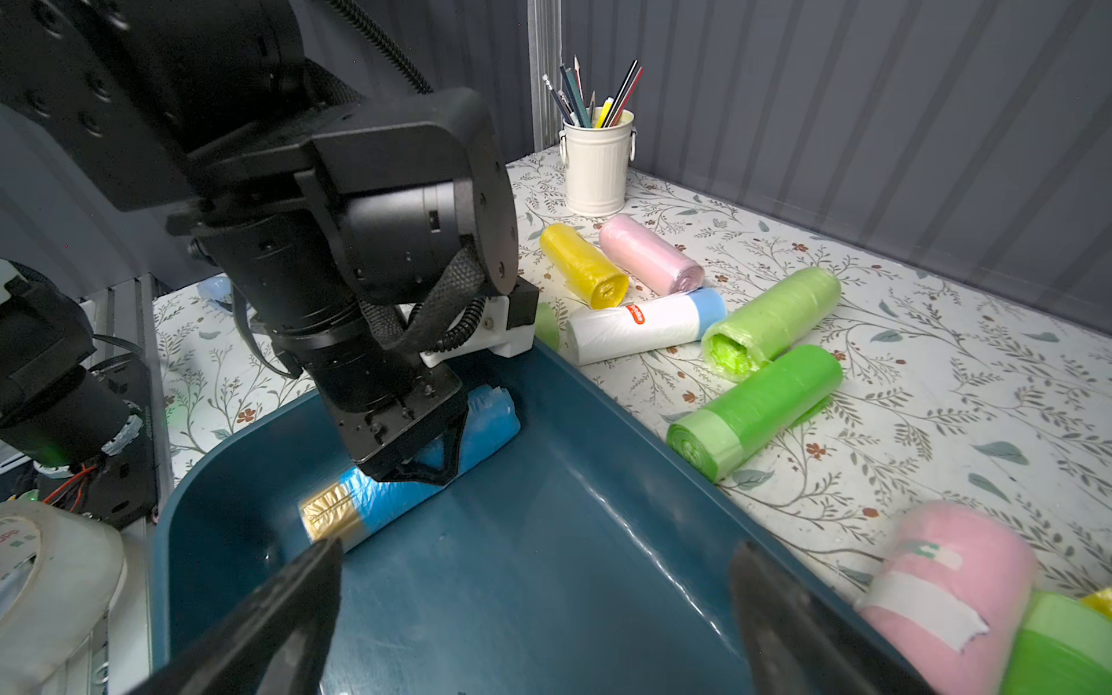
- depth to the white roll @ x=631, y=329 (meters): 0.355
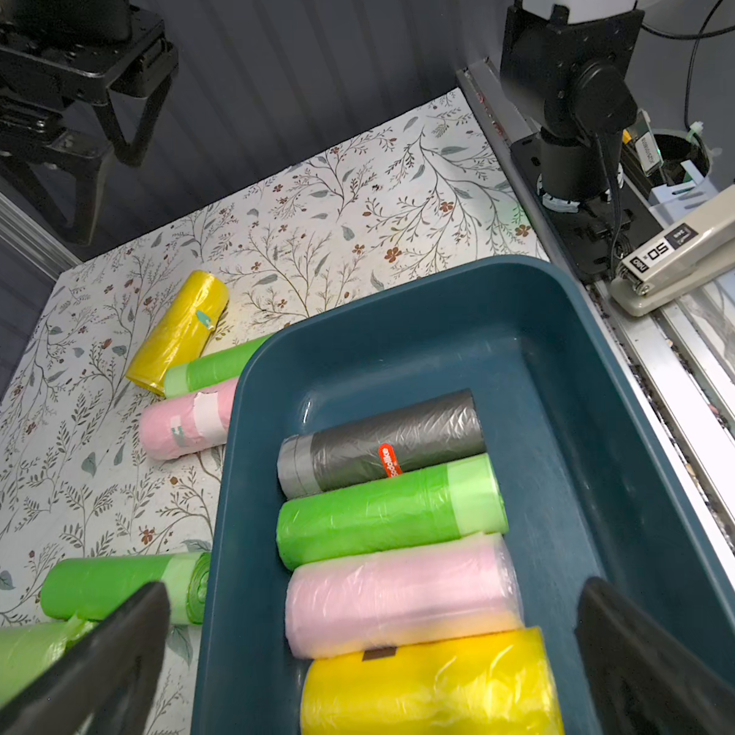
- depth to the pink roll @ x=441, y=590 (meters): 0.211
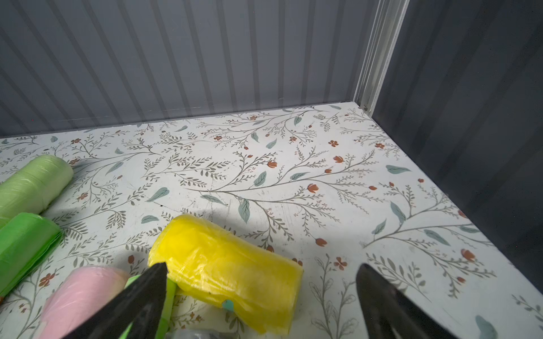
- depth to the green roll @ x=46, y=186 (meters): 0.255
